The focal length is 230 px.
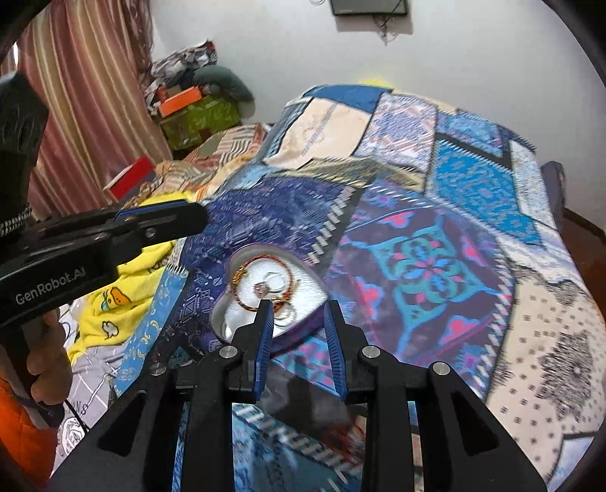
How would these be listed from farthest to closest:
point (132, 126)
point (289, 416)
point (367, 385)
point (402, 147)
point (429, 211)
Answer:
point (132, 126) → point (402, 147) → point (429, 211) → point (289, 416) → point (367, 385)

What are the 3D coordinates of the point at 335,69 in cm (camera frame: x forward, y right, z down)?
(104.3, 23.1, -105.3)

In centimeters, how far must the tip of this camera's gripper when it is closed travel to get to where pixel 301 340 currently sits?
7.0

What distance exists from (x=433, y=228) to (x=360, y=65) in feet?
4.184

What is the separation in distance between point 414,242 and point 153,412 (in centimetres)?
23.3

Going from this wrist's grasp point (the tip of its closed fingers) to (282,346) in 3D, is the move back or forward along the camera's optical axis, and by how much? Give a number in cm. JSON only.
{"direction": "forward", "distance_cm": 4.9}

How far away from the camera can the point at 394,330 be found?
178 millimetres

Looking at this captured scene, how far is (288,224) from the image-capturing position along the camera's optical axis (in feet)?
0.851

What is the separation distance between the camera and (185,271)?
25.1 centimetres

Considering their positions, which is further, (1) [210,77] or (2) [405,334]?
(1) [210,77]

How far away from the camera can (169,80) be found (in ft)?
3.533

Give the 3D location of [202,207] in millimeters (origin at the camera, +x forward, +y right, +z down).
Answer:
(124, -53, -24)

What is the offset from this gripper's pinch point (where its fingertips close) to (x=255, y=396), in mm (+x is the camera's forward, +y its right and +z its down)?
(-65, -14, 10)

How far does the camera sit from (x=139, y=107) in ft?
3.951

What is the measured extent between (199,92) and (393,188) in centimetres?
143.7

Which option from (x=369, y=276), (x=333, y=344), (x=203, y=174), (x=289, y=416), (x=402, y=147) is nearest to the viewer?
(x=333, y=344)

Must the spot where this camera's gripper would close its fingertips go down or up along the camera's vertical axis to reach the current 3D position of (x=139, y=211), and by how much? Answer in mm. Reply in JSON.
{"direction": "up", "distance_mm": 58}

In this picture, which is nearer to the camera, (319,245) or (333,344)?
(333,344)

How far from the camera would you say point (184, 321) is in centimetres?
21.9

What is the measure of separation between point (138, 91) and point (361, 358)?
2041 mm

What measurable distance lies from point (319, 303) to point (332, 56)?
1.421 meters

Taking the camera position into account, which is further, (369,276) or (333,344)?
(369,276)

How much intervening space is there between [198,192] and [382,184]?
1.256 feet

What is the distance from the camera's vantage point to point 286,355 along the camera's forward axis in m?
0.180

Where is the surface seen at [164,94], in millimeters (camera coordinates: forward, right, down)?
(1119, -876, -1046)

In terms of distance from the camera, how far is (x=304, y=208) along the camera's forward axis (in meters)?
0.263

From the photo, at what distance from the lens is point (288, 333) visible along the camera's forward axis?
0.544 feet
